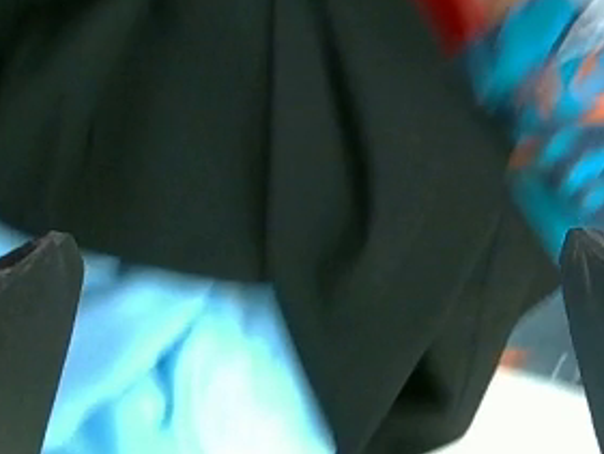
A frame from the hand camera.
Operator: Give me the depth of the surface at (473, 272). Measure in inches. Roughly is fine.
Robot: 12 inches
Operator: Please report the distance between the lens and the black shorts at (151, 39). Measure in inches. Roughly is fine.
Robot: 12 inches
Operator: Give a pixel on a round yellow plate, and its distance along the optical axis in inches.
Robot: Not visible
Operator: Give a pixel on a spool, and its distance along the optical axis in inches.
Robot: No spool visible
